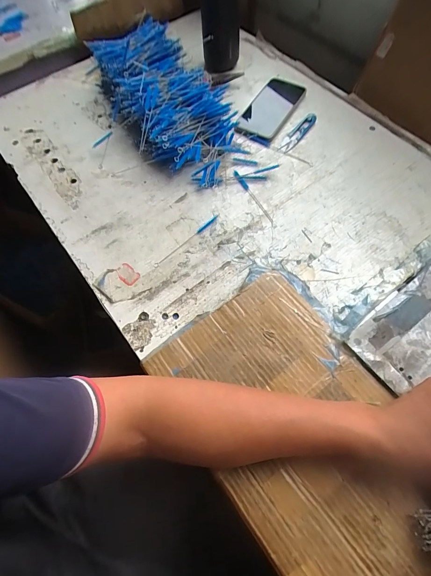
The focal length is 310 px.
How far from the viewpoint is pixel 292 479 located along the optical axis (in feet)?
1.07

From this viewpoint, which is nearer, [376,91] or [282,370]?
[282,370]

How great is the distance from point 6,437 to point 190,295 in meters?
0.26

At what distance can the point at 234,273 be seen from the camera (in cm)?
44.1

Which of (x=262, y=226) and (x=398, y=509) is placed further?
(x=262, y=226)

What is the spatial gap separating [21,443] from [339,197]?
1.674ft

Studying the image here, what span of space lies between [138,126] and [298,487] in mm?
579

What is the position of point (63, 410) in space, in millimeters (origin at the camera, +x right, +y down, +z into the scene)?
(-119, 97, 242)

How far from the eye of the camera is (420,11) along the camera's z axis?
50.6 centimetres

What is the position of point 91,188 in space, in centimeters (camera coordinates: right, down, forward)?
(-21.1, -16.8, 52.3)

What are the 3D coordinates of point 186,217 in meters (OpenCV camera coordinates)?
(-0.046, -0.110, 0.486)

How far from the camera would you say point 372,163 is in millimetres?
528

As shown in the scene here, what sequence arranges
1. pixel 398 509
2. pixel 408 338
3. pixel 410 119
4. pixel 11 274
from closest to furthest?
1. pixel 398 509
2. pixel 408 338
3. pixel 410 119
4. pixel 11 274

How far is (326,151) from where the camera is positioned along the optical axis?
1.781 ft

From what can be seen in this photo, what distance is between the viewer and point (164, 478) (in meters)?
0.37

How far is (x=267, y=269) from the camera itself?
44.0 cm

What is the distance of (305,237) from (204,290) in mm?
175

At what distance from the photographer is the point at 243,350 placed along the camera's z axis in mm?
391

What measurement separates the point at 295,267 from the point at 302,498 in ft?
0.92

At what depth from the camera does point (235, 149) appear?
1.725 ft

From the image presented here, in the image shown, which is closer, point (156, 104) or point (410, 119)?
point (156, 104)

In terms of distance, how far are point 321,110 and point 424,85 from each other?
176 millimetres

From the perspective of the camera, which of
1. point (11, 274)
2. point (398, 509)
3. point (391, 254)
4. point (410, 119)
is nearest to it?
point (398, 509)
